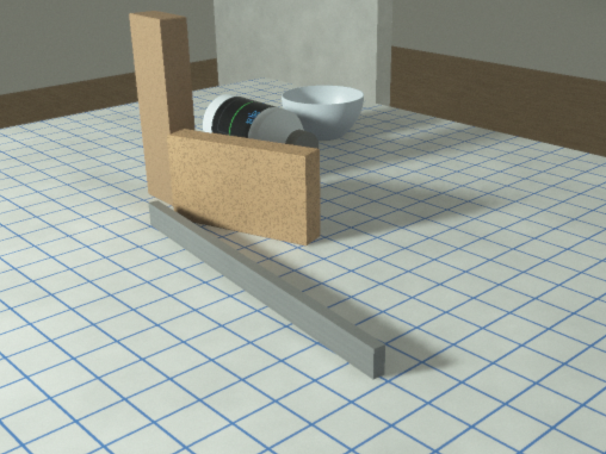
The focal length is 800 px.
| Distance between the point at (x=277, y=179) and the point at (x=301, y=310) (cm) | 14.4 |
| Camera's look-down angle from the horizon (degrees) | 22 |
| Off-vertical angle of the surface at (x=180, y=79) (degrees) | 0 |
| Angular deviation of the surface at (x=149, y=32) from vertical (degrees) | 0 |
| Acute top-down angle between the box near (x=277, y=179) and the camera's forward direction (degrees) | 60 |
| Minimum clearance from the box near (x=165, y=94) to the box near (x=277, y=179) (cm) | 1.0 |
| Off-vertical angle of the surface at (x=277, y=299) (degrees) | 0 |
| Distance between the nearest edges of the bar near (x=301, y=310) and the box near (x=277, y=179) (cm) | 1.3 |
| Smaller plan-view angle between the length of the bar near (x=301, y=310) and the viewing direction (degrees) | 34 |
